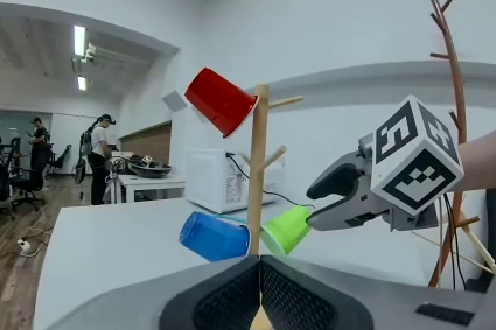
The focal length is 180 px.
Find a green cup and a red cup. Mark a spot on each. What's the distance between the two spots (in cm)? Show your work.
Green cup: pixel (285, 230), depth ≈ 25.0 cm
Red cup: pixel (223, 102), depth ≈ 19.6 cm
Difference across the image ≈ 18.7 cm
Depth difference = 25.0 − 19.6 = 5.4 cm
Distance = √(difference across the image² + depth difference²) = √(18.7² + 5.4²) = 19.5 cm
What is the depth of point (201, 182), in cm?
72.5
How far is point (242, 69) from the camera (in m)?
1.247
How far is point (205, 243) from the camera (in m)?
0.198
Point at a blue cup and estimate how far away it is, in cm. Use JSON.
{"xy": [215, 238], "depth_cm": 20.3}
